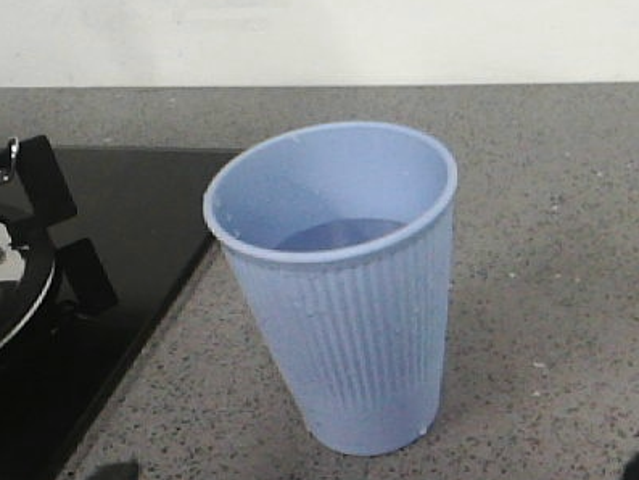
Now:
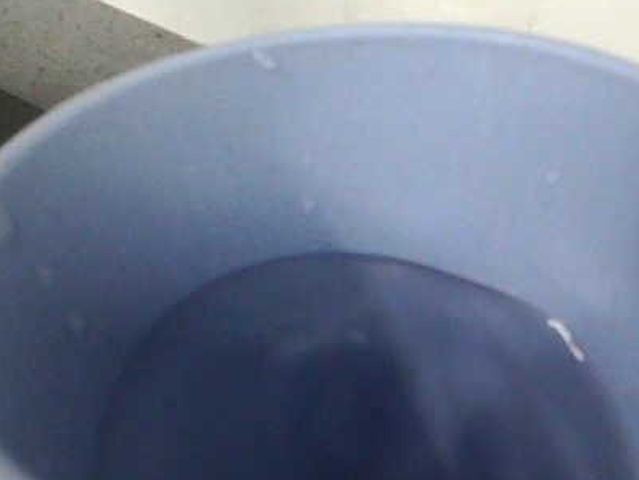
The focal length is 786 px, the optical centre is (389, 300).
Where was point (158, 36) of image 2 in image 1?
[56, 90]
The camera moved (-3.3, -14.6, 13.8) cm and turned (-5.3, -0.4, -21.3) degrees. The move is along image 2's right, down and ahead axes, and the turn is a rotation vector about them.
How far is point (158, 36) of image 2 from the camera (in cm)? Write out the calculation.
In image 1: (56, 90)
Lens distortion: small
Corrected for the turn = (56, 90) rotated by (5.3, 0.4, 21.3) degrees = (166, -99)
Parallax in y = -99 - 36 = -135 px
Pixels from centre = -99 - 300 = -399 px
Depth = (focal length * move down - pixels from centre * move ahead) / parallax = (786 * (-14.6) - (-399) * 13.8) / (-135) = (-11475.6 - (-5506.2)) / (-135) = -5969.4 / (-135) = 44.2 cm
